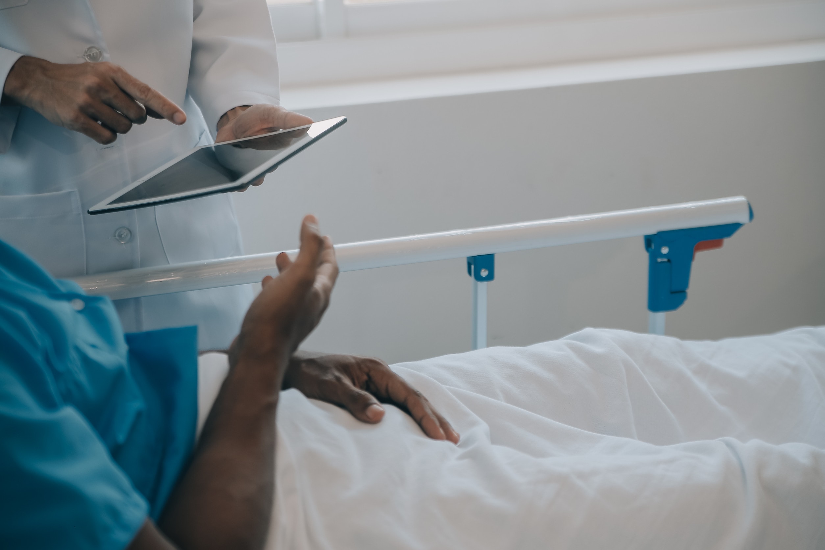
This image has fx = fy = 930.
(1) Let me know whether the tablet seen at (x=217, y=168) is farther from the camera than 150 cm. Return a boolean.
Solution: false
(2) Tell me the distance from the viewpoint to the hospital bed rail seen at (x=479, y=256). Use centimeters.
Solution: 100.3 cm
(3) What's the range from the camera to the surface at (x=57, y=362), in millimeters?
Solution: 658 mm
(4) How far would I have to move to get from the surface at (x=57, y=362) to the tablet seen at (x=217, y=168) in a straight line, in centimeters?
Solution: 23.2 cm
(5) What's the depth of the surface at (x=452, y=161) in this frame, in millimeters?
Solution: 1352 mm
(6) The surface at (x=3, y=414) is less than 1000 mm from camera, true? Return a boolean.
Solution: true
